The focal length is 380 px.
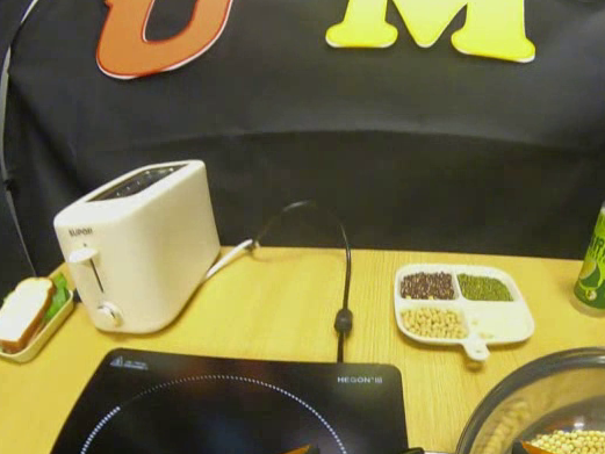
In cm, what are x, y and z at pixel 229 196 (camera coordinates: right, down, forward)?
(-13.1, -6.3, 64.9)

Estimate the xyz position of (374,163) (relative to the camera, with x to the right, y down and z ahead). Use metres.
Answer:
(0.110, -0.118, 0.585)

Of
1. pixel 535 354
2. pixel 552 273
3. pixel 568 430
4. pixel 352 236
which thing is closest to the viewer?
pixel 568 430

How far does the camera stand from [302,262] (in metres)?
0.510

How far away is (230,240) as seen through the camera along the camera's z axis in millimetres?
680

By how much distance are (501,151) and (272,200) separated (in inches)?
15.29

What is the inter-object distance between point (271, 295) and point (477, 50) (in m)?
0.520

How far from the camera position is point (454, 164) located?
558mm

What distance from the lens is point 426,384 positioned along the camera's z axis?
0.879 feet

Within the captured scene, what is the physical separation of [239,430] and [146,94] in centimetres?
62.6

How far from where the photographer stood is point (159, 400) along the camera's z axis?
0.776ft

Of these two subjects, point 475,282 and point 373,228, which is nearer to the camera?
point 475,282

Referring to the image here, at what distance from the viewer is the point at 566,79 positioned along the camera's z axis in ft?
1.506

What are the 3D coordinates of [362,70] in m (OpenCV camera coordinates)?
(0.075, -0.293, 0.557)

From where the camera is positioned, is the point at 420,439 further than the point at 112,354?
No

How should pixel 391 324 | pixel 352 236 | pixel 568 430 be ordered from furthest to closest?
1. pixel 352 236
2. pixel 391 324
3. pixel 568 430

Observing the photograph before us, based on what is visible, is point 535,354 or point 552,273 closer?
point 535,354

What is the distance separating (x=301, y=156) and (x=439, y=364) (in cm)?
43.2

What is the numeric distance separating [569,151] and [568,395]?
490 millimetres

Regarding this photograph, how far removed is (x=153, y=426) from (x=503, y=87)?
653mm

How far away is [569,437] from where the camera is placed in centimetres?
16.6

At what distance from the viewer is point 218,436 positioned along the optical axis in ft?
0.659

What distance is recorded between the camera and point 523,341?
0.300 metres
